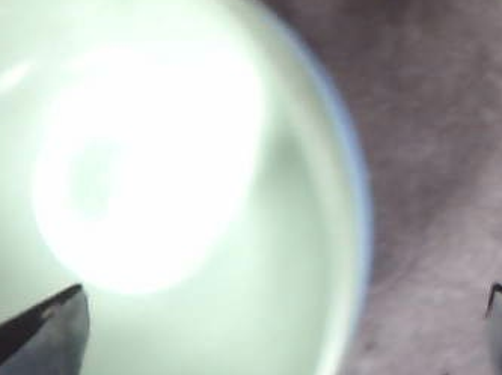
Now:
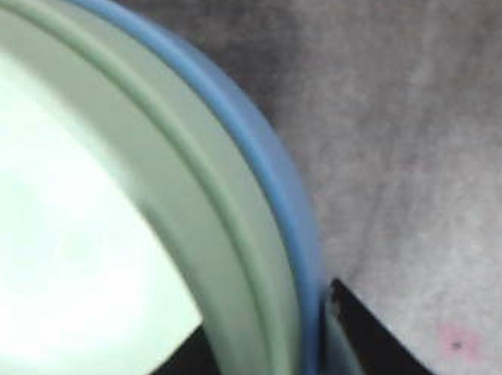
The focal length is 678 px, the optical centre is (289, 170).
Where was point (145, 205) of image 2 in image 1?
moved
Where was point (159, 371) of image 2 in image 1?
on the gripper
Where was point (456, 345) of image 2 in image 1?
out of view
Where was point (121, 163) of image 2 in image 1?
moved
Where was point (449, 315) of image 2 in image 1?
out of view
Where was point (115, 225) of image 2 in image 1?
out of view
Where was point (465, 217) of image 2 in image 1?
out of view
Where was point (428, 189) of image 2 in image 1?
out of view
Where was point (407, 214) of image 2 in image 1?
out of view
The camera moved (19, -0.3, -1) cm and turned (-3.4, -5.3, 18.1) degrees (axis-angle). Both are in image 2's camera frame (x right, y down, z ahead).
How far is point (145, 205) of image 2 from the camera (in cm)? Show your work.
In image 1: it moved, so can't triangulate
Depth by eye ≈ 8.5 cm
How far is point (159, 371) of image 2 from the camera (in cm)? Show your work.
In image 1: it moves with the camera, so can't triangulate
Depth by eye ≈ 9.5 cm
